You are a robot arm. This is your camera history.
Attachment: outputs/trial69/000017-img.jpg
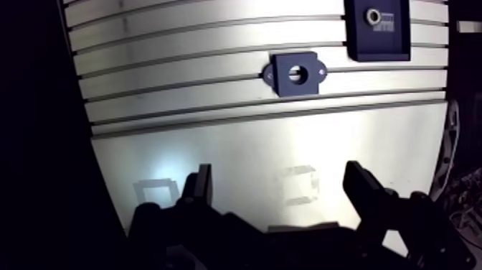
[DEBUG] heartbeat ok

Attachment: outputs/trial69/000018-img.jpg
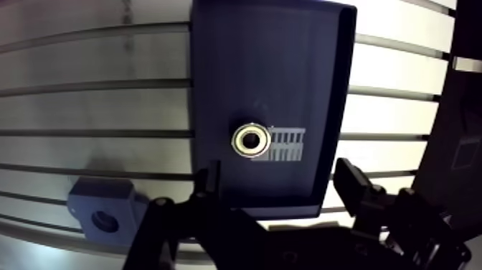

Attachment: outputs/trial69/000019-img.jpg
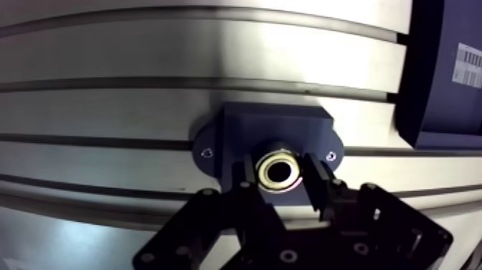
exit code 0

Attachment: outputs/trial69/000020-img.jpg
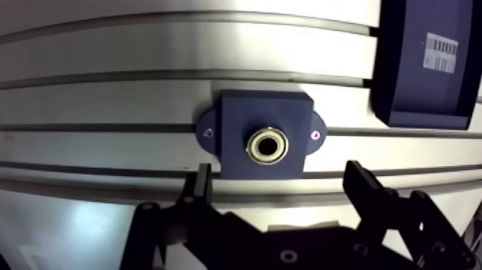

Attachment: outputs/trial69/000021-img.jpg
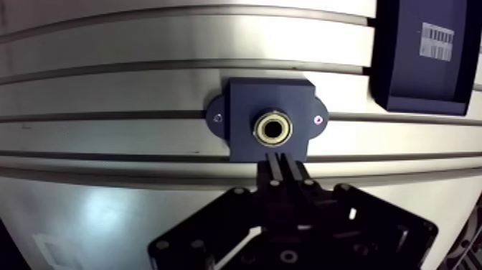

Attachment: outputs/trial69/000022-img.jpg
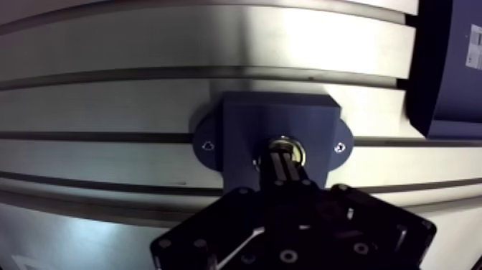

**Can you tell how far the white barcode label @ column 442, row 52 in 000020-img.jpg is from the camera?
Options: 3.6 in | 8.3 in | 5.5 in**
8.3 in

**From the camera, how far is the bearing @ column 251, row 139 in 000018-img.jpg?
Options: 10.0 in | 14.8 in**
10.0 in

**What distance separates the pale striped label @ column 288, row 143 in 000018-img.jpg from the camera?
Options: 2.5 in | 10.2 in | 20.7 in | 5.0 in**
10.2 in

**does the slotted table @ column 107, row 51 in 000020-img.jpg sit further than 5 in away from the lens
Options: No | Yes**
Yes

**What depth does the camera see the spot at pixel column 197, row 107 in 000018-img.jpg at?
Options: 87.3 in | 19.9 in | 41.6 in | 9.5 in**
9.5 in

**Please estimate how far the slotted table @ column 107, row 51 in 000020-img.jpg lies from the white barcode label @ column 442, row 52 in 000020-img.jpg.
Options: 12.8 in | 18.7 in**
12.8 in

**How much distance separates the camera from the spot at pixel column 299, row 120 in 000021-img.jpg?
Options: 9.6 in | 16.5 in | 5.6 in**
9.6 in

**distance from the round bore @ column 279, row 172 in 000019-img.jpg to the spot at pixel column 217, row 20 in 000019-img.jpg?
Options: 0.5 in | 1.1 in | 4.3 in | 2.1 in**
4.3 in

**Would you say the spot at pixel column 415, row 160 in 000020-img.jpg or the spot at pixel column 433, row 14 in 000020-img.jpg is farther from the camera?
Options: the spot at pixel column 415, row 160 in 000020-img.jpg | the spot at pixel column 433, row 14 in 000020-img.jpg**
the spot at pixel column 415, row 160 in 000020-img.jpg

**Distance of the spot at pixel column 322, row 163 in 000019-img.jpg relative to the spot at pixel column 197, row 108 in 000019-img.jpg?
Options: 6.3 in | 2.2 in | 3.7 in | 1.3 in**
3.7 in

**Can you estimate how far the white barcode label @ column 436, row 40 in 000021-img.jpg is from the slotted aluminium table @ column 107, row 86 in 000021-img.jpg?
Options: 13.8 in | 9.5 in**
13.8 in

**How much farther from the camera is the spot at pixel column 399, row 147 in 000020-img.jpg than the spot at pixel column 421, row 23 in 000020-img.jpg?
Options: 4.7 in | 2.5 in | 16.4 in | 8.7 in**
2.5 in

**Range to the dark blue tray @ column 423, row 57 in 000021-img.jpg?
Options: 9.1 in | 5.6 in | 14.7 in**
9.1 in

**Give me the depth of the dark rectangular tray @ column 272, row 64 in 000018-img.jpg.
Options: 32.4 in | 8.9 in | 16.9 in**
8.9 in

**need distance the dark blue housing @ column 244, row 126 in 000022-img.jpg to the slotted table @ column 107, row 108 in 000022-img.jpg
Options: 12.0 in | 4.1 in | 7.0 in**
4.1 in

